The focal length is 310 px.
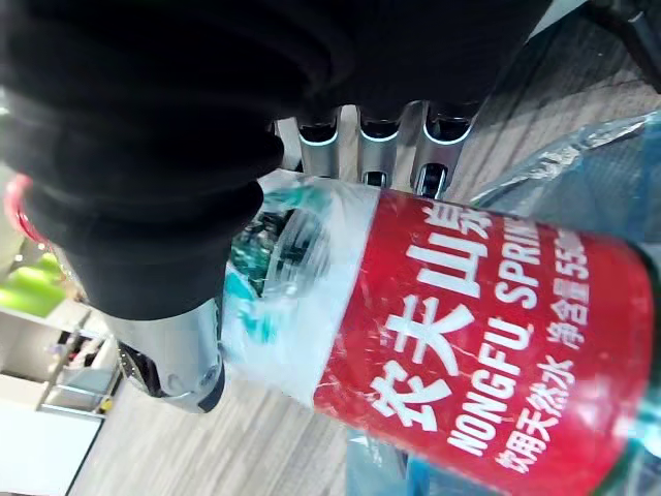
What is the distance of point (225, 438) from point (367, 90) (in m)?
1.01

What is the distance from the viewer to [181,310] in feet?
0.21

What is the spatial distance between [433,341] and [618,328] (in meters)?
0.04

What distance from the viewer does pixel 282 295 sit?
0.267 feet

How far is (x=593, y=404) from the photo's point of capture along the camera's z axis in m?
0.07

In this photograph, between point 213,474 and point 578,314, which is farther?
point 213,474

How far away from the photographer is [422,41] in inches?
2.28

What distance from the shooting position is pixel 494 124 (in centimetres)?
56.8

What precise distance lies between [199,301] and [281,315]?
2.3cm

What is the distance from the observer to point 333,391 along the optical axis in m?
0.08

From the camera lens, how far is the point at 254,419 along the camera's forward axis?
810 millimetres

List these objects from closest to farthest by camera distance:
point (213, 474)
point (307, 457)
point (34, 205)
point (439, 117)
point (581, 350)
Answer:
point (34, 205)
point (581, 350)
point (439, 117)
point (307, 457)
point (213, 474)

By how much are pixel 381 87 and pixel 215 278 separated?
2.15 inches

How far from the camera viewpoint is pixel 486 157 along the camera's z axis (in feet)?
1.80

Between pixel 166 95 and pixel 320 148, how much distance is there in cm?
8.4

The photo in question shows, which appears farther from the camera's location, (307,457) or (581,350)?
(307,457)

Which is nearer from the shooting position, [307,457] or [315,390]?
[315,390]

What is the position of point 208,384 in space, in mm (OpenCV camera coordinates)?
(-30, 33, 81)

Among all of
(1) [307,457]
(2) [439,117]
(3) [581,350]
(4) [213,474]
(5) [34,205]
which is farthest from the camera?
(4) [213,474]

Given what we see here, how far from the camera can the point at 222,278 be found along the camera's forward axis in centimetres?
6.8

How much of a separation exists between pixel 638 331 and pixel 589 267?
1.7cm

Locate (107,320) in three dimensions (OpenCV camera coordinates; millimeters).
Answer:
(-44, 13, 64)

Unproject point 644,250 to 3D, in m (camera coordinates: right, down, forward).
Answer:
(0.082, -0.002, 0.078)
